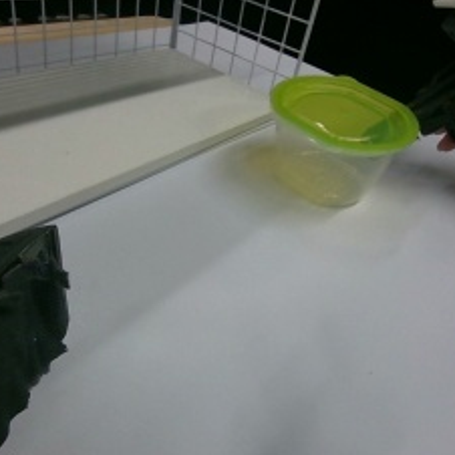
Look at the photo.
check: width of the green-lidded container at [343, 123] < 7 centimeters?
Nope.
